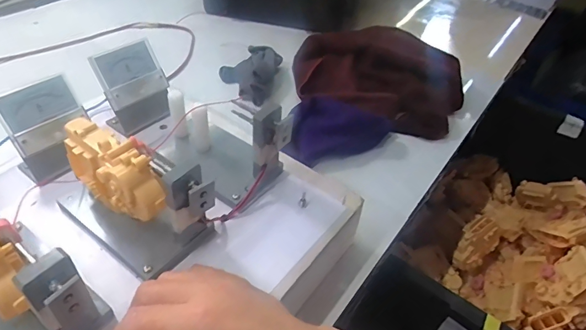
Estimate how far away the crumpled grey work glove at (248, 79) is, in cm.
63.5
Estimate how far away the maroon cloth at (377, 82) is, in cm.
65.7
